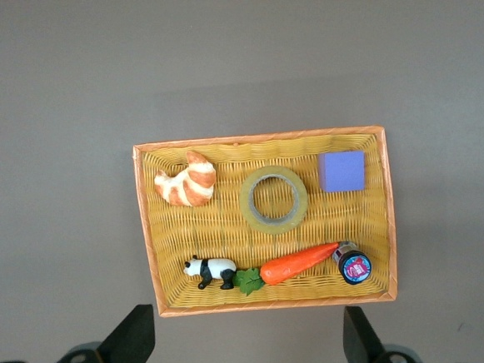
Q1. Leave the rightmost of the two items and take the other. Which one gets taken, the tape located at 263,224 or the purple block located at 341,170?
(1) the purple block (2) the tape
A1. 2

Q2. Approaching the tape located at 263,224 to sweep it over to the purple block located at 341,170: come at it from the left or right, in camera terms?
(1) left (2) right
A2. 1

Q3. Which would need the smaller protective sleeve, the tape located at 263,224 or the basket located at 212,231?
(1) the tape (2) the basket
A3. 1

